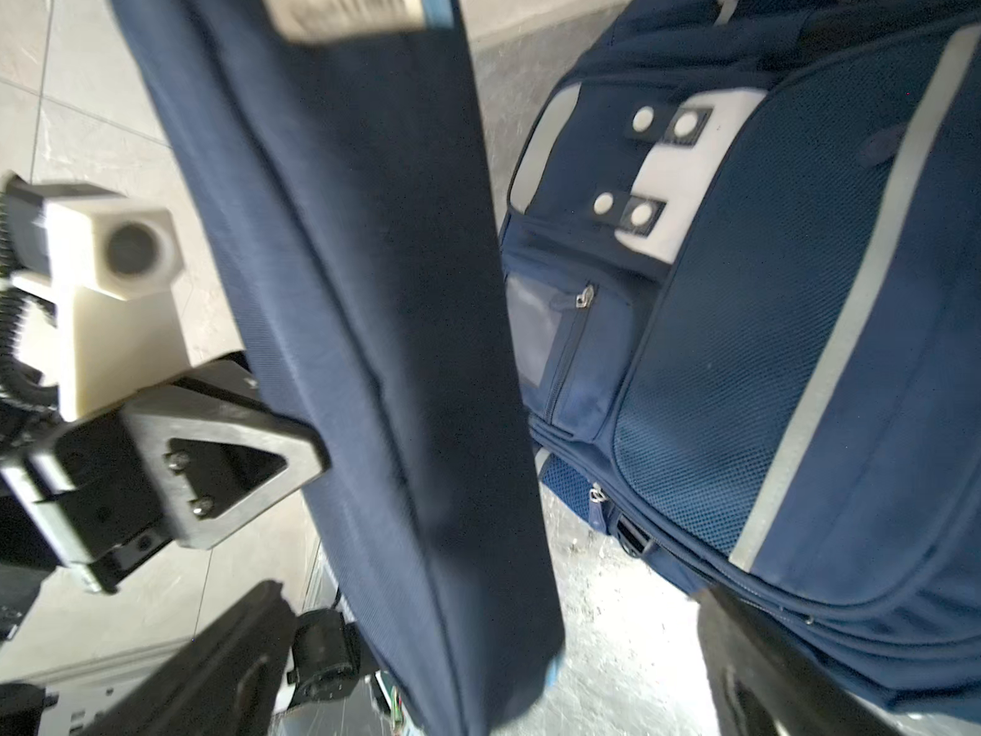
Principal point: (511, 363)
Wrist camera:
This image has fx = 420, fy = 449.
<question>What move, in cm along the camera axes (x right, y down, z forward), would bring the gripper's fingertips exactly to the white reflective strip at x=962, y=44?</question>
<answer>(19.1, -17.4, 7.7)</answer>
